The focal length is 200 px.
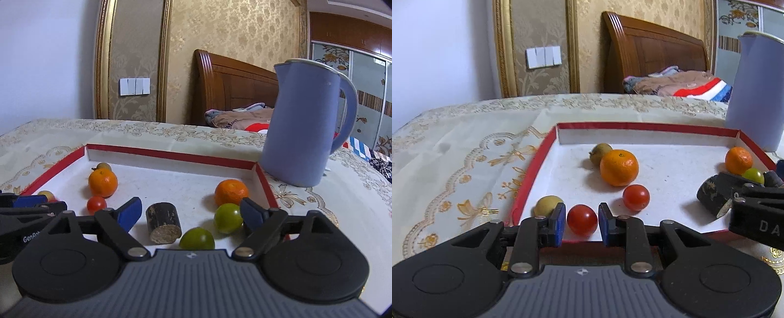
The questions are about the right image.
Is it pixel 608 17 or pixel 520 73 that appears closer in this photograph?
pixel 520 73

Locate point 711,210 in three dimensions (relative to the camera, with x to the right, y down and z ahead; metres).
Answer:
(0.125, 0.053, 0.175)

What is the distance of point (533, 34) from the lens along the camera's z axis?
76.1cm

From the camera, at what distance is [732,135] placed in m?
0.297

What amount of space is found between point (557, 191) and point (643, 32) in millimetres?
1382

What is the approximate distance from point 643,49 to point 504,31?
0.941 metres

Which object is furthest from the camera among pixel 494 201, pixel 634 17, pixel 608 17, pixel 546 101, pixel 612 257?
pixel 634 17

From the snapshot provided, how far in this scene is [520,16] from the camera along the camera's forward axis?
0.681 m

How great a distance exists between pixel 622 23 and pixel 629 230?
1.307 meters

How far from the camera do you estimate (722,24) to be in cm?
239.1

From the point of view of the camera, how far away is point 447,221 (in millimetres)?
182

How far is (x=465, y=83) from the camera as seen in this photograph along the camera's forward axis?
0.726 meters

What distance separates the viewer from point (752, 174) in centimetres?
20.1

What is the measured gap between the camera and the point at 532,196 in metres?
0.197

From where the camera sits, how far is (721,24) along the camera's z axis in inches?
93.98

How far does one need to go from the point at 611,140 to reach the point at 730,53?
3.750m

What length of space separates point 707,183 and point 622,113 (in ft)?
0.923

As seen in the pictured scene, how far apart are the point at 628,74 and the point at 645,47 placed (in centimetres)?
33.1

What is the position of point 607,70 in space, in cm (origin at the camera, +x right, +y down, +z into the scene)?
(12.0, -54.2, 116.5)

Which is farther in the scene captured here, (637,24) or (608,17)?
(637,24)

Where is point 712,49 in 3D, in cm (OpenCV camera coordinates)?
(192.5, -166.9, 237.9)

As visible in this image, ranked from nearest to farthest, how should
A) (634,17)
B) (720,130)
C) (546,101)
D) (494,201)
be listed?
(494,201) < (720,130) < (546,101) < (634,17)

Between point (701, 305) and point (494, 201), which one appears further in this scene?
point (494, 201)
